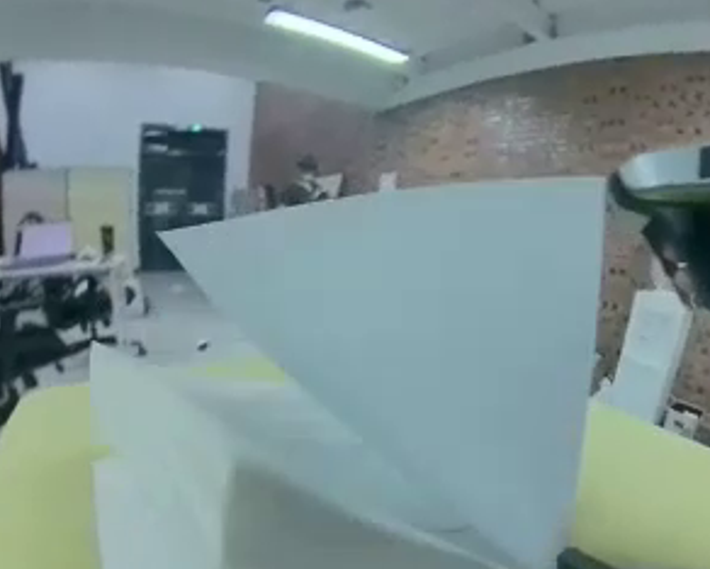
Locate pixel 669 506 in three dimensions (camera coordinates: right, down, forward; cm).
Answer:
(25.0, 17.3, 19.1)

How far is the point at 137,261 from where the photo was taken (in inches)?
324.22

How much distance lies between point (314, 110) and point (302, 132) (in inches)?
20.55

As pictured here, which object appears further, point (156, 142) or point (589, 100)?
point (156, 142)

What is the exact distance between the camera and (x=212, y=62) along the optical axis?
3577mm

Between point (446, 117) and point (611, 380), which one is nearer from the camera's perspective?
point (611, 380)

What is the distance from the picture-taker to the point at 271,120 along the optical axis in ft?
26.192

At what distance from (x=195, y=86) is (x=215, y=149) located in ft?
4.837

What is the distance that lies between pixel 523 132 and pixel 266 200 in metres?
5.769

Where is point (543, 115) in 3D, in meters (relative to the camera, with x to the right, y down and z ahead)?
(1.411, -1.423, 2.676)

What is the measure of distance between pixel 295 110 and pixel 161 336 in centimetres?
511.2

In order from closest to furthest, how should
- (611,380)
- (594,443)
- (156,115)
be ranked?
1. (594,443)
2. (611,380)
3. (156,115)

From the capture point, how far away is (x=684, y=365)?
1643 mm

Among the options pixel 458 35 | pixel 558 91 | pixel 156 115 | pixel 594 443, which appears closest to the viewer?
pixel 594 443

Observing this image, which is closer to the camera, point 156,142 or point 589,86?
point 589,86

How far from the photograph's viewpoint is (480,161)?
3.253 meters

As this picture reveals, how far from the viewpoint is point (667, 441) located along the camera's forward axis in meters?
0.273

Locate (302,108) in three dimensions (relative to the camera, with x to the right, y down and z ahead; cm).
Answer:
(-97.4, -306.6, 654.2)

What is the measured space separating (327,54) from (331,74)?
25.5 centimetres

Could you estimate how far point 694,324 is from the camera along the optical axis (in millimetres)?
1618

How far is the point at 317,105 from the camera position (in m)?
6.079

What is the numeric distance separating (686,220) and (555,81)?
10.510 ft

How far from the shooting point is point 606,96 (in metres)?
2.212
